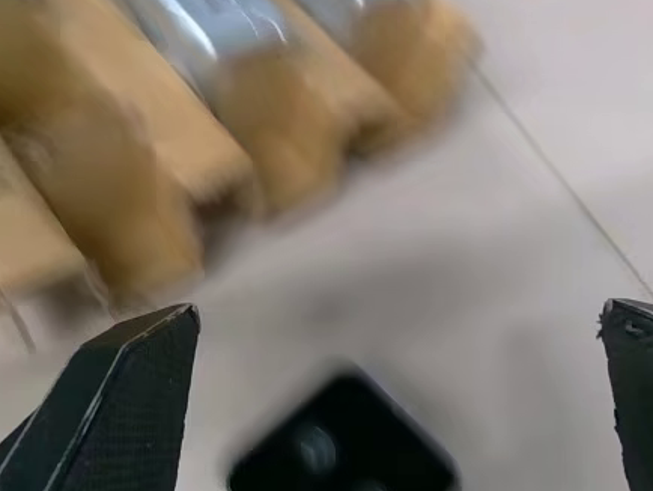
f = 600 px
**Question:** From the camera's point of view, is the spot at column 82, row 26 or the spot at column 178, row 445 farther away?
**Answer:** The spot at column 82, row 26 is farther.

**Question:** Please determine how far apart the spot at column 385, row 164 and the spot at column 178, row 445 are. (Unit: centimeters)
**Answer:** roughly 13.6cm

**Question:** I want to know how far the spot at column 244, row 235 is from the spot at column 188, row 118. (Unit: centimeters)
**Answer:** I get 4.0cm.

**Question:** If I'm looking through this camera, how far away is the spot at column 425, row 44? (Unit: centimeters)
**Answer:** The camera is 18.7cm from the spot at column 425, row 44.

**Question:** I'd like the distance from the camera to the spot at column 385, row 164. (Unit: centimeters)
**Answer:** Approximately 20.3cm.

